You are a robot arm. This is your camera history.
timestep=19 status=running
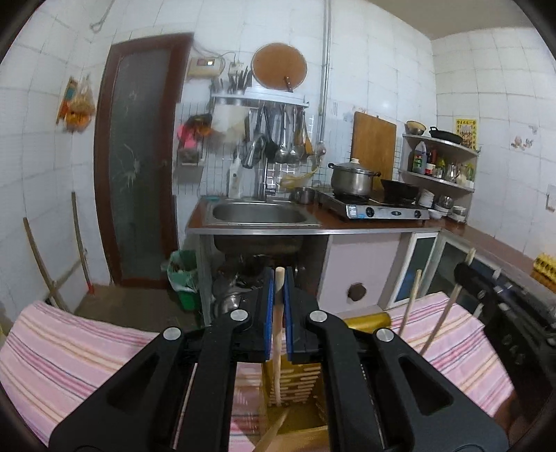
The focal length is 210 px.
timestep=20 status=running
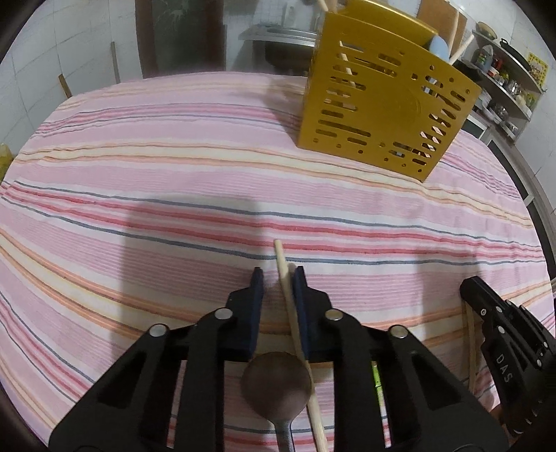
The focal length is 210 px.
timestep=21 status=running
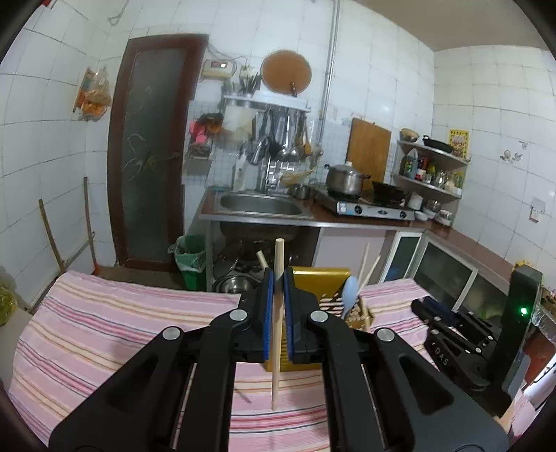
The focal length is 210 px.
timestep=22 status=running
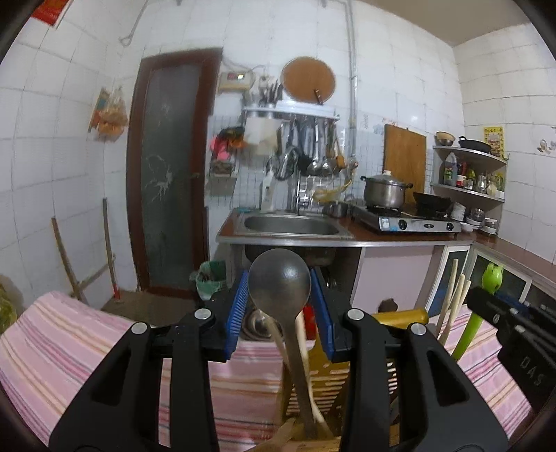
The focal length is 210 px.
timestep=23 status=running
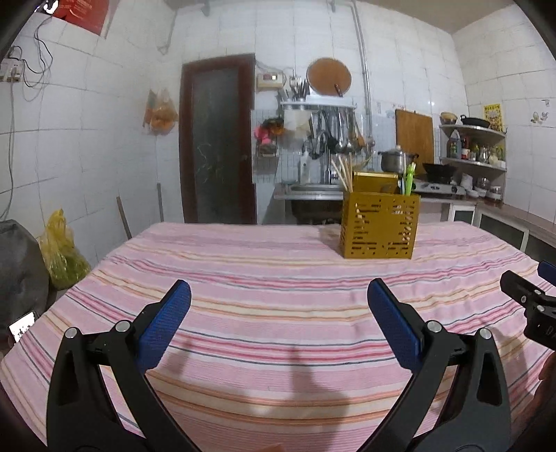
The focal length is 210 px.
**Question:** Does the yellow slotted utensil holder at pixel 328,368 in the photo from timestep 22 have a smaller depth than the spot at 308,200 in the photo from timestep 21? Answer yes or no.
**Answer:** Yes.

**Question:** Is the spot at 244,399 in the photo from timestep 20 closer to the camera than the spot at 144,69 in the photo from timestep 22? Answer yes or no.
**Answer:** Yes.

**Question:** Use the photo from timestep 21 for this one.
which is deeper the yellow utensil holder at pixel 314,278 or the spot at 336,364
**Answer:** The yellow utensil holder at pixel 314,278.

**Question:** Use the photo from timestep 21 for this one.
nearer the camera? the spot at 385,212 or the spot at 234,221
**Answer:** The spot at 234,221.

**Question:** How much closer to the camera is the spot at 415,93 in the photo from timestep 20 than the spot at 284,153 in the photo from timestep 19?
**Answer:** 42.9 in.

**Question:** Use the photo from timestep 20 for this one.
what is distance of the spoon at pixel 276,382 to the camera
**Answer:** 3.4 in.

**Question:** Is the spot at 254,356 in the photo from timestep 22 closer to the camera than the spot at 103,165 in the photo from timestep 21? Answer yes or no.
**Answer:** Yes.

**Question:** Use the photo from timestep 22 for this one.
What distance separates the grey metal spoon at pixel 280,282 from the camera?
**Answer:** 4.3 in.

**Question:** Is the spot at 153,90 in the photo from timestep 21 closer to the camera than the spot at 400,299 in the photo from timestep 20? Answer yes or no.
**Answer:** No.

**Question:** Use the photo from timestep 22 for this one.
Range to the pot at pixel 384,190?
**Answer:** 40.1 in.

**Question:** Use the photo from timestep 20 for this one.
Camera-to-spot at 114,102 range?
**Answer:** 8.5 in.

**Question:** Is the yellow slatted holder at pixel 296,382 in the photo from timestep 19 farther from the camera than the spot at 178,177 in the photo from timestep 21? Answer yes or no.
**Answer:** No.

